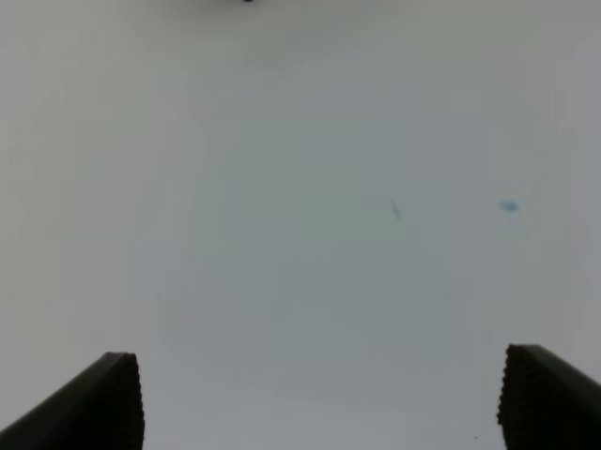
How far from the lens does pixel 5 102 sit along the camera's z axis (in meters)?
0.494

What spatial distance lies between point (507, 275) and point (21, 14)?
45.7 centimetres

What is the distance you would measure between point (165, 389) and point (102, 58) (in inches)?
10.74

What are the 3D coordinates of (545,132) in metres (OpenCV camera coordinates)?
(0.159, -0.064, 0.383)

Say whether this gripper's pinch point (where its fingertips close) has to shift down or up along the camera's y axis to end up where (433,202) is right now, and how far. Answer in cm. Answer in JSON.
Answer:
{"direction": "up", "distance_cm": 4.8}

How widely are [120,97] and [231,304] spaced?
194 millimetres

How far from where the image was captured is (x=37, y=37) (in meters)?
0.495

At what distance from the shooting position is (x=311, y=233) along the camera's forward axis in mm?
412

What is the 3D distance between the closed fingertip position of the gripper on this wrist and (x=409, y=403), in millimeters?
278

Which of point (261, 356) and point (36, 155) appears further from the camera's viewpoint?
point (36, 155)

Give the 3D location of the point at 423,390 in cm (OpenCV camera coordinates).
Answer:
(7.8, 10.8, 37.9)

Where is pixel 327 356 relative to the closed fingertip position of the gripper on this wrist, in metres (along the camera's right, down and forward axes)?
(0.012, 0.060, 0.274)

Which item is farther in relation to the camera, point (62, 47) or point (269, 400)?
point (62, 47)

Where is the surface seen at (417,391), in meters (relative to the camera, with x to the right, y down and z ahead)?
(0.074, 0.108, 0.380)

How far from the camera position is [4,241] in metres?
0.474

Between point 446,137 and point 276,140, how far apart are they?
124 mm

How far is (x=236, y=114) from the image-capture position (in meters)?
0.439

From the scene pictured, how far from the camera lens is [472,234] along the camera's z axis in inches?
15.17

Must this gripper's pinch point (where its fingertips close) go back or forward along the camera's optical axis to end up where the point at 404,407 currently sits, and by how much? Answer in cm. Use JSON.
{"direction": "forward", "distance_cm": 25.7}

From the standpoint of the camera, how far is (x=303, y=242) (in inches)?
16.26

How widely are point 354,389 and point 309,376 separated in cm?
3.3

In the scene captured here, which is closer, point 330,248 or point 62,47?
point 330,248

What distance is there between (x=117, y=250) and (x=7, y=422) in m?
0.160

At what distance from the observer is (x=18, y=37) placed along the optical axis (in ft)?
1.639

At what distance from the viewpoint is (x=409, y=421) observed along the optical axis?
0.378 meters
